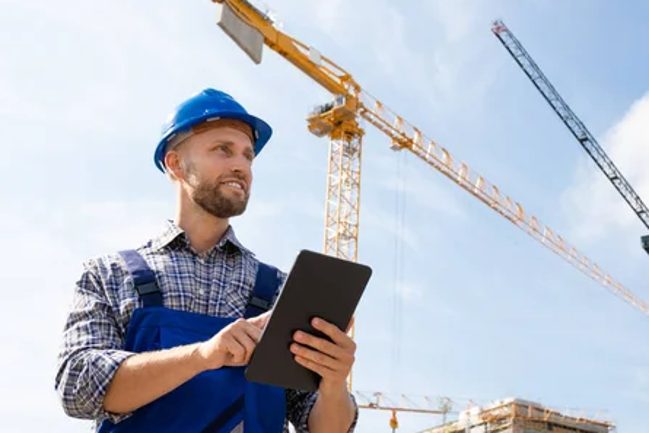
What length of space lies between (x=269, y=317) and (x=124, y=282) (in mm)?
537

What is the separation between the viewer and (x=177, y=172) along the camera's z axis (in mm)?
2822

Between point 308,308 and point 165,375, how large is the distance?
0.39 meters

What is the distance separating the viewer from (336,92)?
1916 inches

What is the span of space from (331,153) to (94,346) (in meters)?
45.8

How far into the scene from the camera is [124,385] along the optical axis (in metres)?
2.20

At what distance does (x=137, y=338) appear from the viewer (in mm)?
2421

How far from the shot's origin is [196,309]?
2.53 m

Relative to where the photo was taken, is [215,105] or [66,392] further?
[215,105]

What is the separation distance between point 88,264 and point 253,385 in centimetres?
63

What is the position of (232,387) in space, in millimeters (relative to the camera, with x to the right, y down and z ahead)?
(-244, 454, 2310)

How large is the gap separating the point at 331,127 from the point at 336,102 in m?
1.41

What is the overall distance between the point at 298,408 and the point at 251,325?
23.2 inches

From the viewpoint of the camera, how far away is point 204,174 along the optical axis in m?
2.70

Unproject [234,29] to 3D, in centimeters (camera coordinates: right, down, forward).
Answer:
(-425, -878, 4118)

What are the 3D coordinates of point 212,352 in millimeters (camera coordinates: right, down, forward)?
(-271, 328, 2102)

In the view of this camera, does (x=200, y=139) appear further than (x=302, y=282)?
Yes

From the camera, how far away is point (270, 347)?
2.17 meters

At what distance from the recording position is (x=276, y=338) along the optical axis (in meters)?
2.17

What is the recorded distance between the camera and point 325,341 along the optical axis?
7.28 feet
